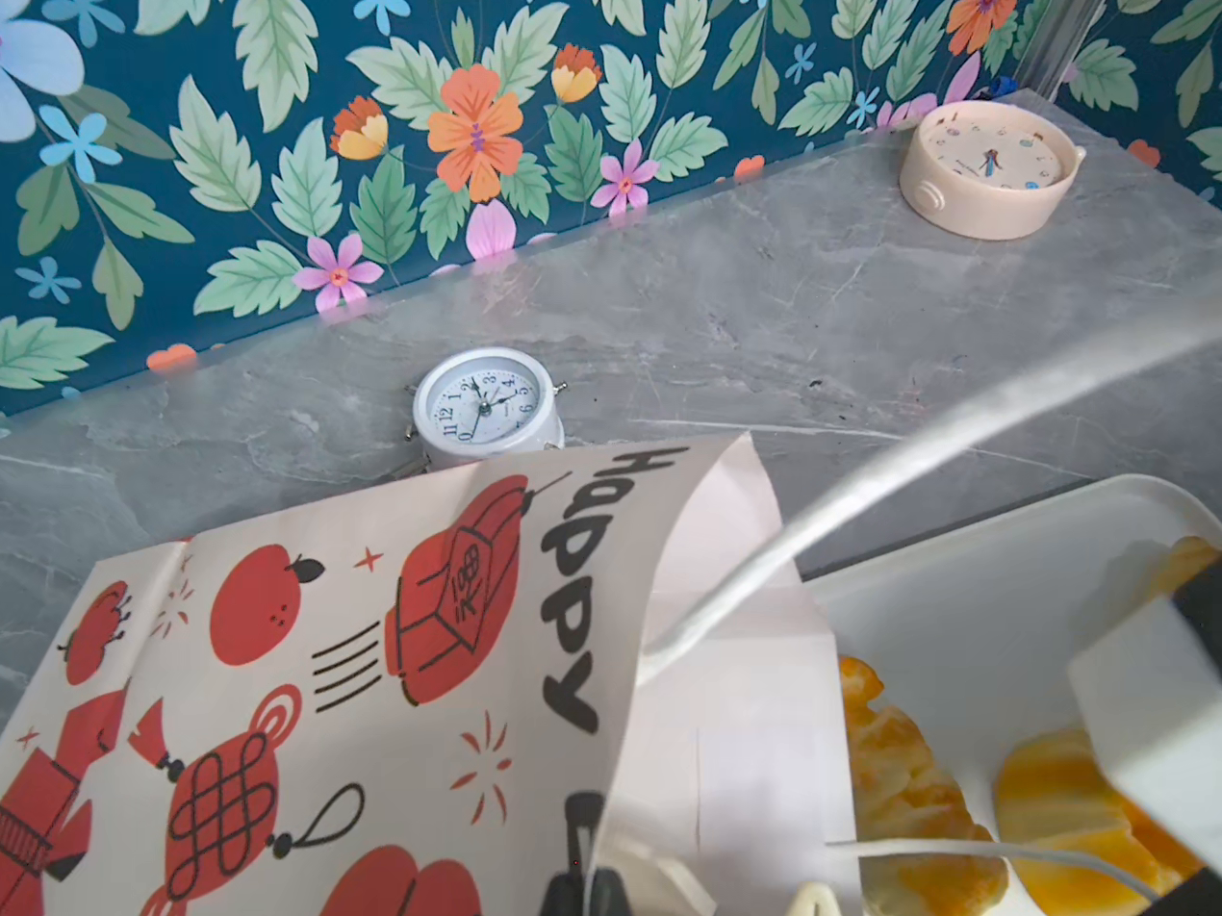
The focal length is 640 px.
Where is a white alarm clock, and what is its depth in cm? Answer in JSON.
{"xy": [989, 164], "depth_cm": 51.4}
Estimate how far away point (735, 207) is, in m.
0.535
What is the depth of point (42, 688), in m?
0.246
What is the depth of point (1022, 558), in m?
0.365
